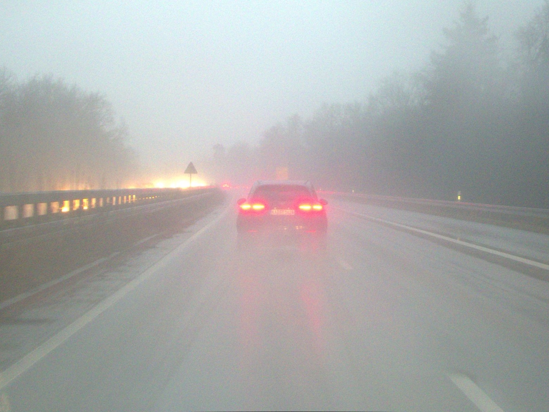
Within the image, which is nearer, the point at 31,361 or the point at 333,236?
the point at 31,361

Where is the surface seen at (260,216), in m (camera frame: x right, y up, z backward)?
(-0.26, -0.19, -22.74)

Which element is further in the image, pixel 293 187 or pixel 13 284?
pixel 293 187

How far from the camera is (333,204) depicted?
74.0ft

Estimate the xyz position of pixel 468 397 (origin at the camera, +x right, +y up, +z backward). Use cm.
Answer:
(142, -139, -859)

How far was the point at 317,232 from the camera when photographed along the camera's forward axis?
22622 mm

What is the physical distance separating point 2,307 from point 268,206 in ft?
33.1

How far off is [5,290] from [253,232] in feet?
29.2

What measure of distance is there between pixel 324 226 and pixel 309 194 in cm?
69

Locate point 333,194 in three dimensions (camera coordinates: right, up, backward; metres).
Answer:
(1.15, 0.22, -22.83)

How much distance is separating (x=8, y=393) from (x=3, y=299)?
5.16 meters

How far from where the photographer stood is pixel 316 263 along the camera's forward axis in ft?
74.0

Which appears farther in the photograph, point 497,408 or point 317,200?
point 317,200

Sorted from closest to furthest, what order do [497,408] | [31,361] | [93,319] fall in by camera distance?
[497,408]
[31,361]
[93,319]

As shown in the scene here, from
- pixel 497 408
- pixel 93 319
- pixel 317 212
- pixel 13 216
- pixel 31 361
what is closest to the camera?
pixel 497 408

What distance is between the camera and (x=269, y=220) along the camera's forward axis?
74.5 ft

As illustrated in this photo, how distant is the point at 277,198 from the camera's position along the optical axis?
22.7 metres

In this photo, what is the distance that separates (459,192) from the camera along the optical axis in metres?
58.2

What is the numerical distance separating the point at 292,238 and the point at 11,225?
602 centimetres

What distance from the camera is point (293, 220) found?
22712 mm

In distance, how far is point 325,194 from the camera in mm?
22824

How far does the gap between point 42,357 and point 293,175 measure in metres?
12.8

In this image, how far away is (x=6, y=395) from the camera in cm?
867
